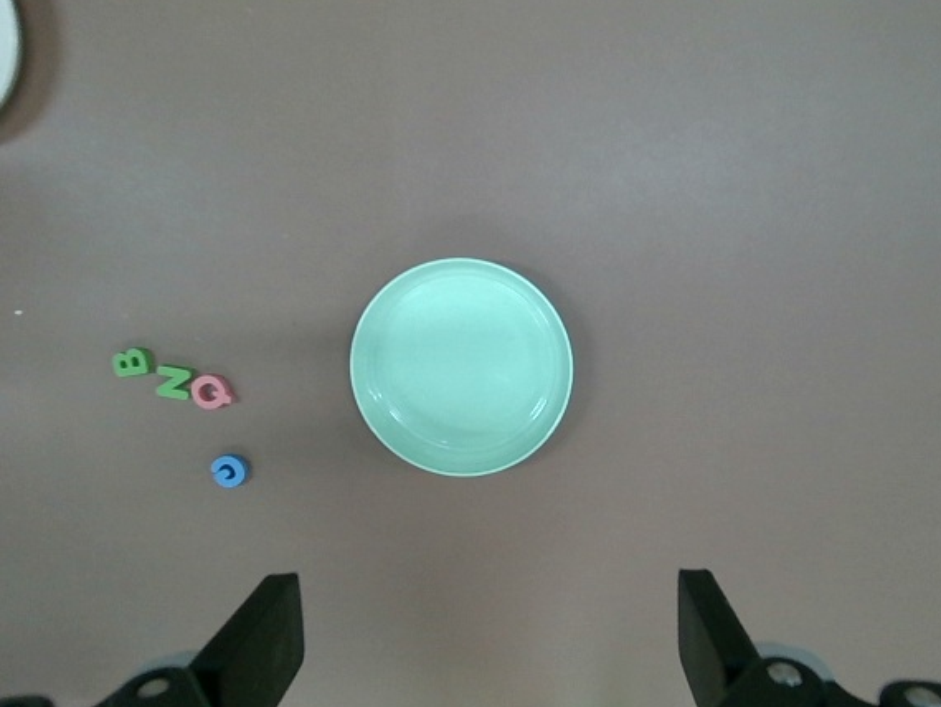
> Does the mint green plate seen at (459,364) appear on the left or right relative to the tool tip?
To bring the tool in line with the mint green plate seen at (459,364), nudge it left.
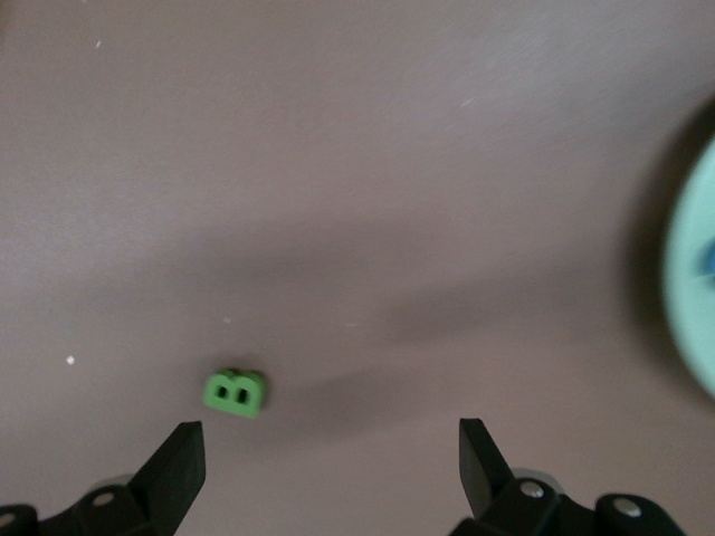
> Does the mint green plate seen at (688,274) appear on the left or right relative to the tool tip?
To bring the tool in line with the mint green plate seen at (688,274), nudge it right.
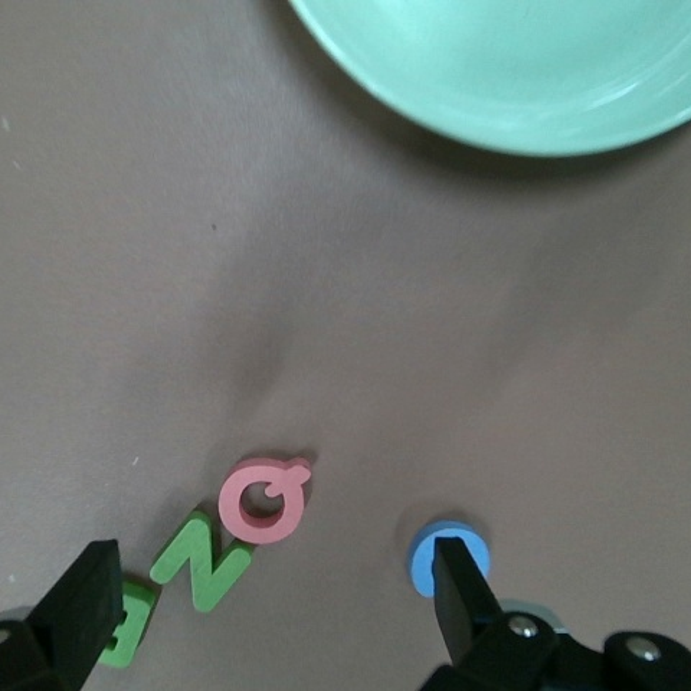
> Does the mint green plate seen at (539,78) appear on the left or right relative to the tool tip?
To bring the tool in line with the mint green plate seen at (539,78), nudge it right.
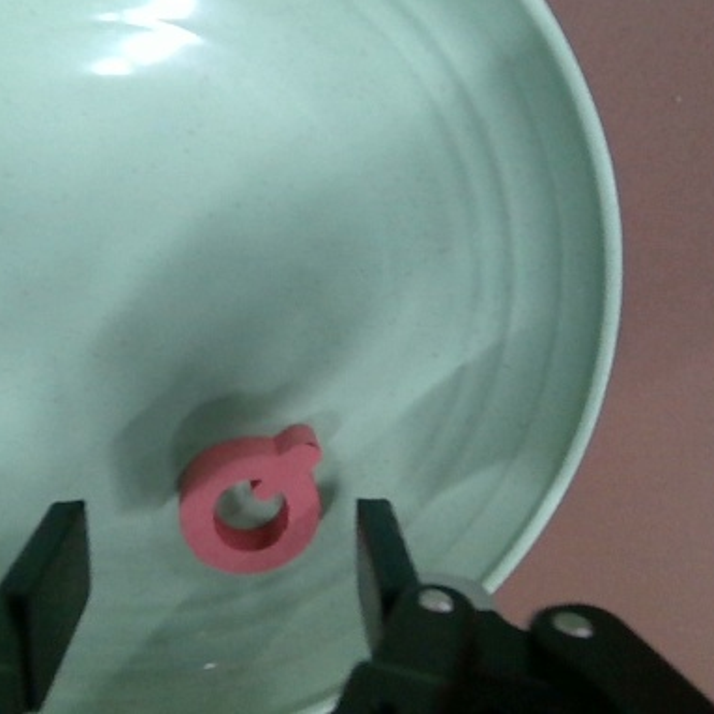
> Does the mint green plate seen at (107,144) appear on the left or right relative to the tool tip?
To bring the tool in line with the mint green plate seen at (107,144), nudge it left.
